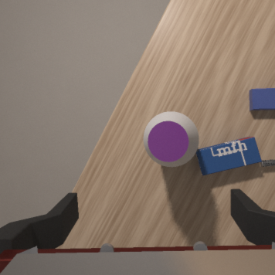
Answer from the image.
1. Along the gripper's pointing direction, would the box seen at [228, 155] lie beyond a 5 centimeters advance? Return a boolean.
true
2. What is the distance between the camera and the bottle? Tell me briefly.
Around 16.2 centimeters.
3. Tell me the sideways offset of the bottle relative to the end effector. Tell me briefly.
Just about 1.3 centimeters to the right.
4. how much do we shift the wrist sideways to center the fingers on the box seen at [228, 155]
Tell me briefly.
Roughly 8.7 centimeters to the right.
